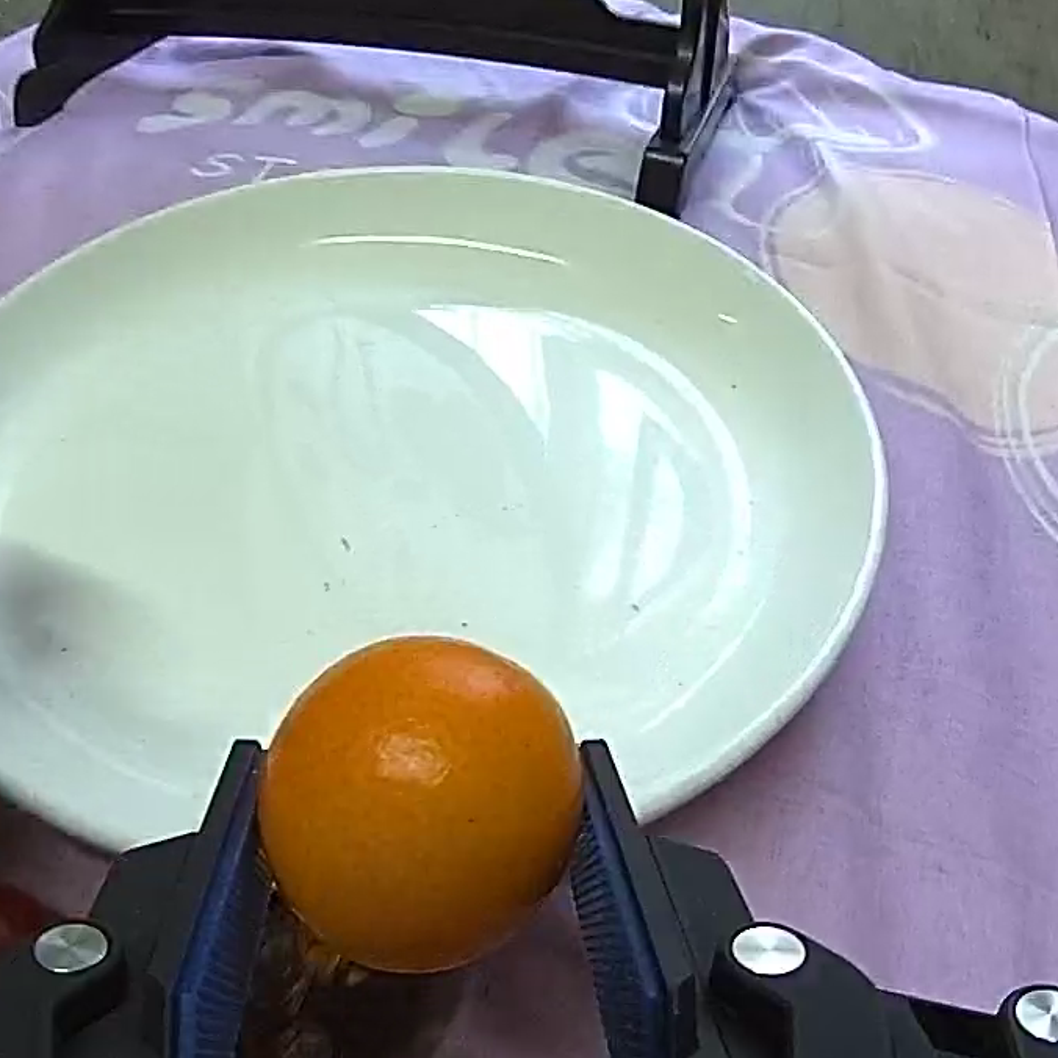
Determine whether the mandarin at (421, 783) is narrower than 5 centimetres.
Yes
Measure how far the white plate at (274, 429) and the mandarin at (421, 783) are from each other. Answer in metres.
Approximately 0.189 metres
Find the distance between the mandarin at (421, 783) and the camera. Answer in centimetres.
Approximately 9.1 centimetres
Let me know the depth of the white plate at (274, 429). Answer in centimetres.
Approximately 26.8 centimetres
